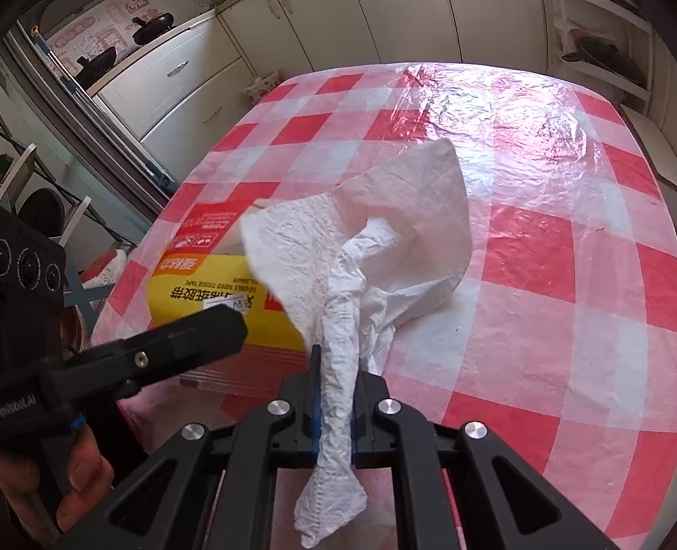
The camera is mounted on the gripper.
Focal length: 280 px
The distance between the lens and the crumpled white paper towel at pixel [369, 265] is eleven centimetres.
The distance between the lens and the spot at [444, 209] is twelve centimetres.
The distance between the lens and the spot at [134, 399] is fifteen centimetres.
The distance between the lens and the spot at [340, 400] is eight centimetres.
The distance between the lens and the spot at [312, 501] is six centimetres.
The distance between the lens and the spot at [168, 352] is eight centimetres.
The spot at [465, 280] is at a depth of thirteen centimetres.
